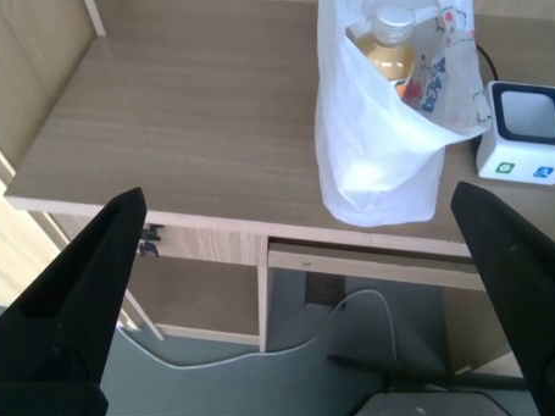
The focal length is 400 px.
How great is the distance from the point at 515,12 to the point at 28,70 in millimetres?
755

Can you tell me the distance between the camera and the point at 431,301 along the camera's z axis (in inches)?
44.48

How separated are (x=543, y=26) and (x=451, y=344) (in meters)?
0.731

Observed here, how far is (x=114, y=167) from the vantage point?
1.557 ft

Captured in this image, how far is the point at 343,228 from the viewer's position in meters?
0.447

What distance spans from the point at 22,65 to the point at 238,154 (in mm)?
290

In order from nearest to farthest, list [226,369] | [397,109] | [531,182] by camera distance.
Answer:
[397,109], [531,182], [226,369]

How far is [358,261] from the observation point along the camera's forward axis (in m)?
0.530

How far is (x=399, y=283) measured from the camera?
1155 mm

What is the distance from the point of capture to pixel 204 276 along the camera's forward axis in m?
1.004

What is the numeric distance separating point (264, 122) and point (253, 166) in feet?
0.255

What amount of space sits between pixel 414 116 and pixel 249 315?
2.483 ft

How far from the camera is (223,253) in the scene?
0.546m

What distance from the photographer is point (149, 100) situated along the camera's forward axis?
546 millimetres

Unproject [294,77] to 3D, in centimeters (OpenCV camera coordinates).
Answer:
(2.2, -18.8, 59.2)

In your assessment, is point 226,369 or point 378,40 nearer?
point 378,40

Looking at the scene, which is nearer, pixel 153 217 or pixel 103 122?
pixel 153 217

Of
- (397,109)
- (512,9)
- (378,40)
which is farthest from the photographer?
(512,9)

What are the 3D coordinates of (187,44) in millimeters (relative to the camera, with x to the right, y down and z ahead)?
(-143, -253, 624)

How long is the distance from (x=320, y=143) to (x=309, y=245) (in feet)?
0.597

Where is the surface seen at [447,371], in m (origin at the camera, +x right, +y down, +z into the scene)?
(0.421, 0.411, 1.029)

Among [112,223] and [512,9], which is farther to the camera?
[512,9]

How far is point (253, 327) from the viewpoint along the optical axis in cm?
94.8
